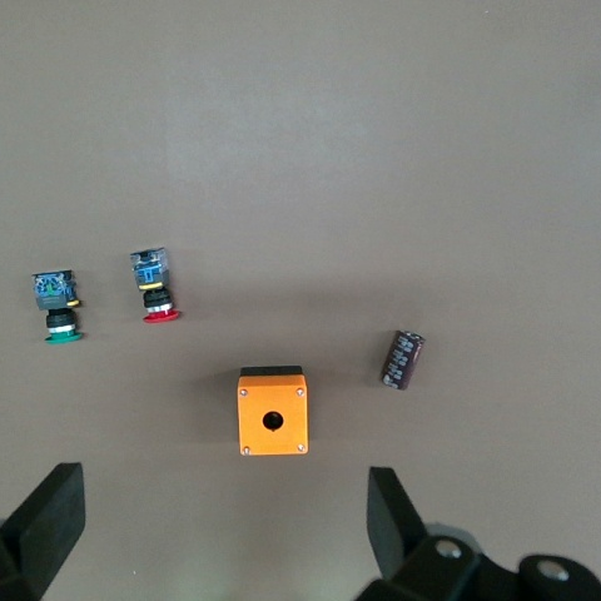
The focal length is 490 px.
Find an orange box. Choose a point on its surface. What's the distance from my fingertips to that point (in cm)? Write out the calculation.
Where the fingertips would meet: at (230, 478), depth ~ 16.4 cm
Orange box: at (272, 393), depth ~ 50.6 cm
Ahead = object depth - fingertip depth = 50.6 - 16.4 = 34.2 cm
Right of the fingertips ~ 2.1 cm
Down from the fingertips ~ 3.5 cm
Straight-line distance = sqrt(ahead**2 + right**2 + down**2) = sqrt(34.2**2 + 2.1**2 + 3.5**2) = 34.4 cm
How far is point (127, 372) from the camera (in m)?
0.567
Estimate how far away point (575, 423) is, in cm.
57.6
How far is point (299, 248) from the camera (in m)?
0.533
